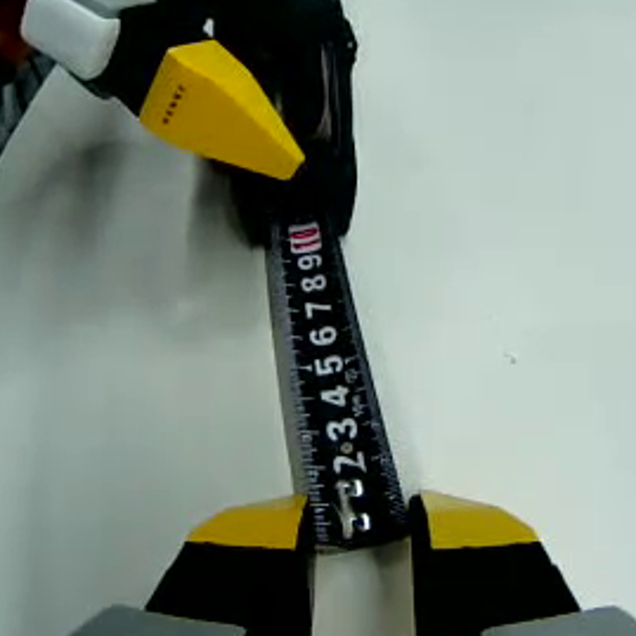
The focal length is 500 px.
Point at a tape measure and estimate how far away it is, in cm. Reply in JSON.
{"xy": [341, 450], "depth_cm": 12.2}
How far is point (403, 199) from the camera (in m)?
0.196
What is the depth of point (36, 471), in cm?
13.0
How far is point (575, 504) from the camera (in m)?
0.117
